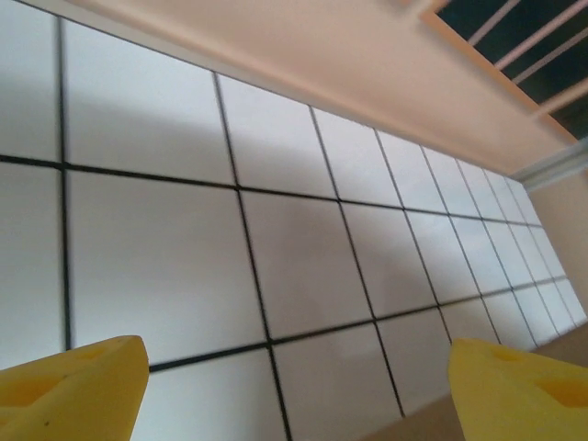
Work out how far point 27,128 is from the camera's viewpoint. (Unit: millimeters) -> 171 mm
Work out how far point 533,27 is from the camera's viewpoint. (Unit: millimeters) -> 363 mm
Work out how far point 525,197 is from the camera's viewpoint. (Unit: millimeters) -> 708 mm
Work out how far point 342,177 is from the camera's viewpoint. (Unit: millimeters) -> 322 mm
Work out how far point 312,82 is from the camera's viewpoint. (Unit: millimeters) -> 351 mm
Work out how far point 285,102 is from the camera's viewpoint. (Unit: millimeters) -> 314 mm
